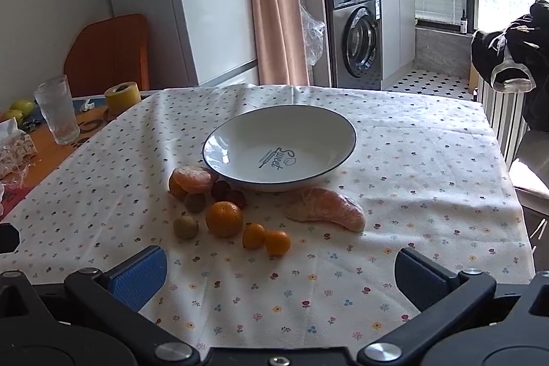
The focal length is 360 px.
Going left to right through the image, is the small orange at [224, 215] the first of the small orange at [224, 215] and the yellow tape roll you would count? no
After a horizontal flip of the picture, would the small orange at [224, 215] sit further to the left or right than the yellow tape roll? left
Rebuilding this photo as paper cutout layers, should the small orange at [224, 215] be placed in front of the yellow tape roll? yes
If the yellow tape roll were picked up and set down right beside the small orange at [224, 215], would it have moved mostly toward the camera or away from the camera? toward the camera
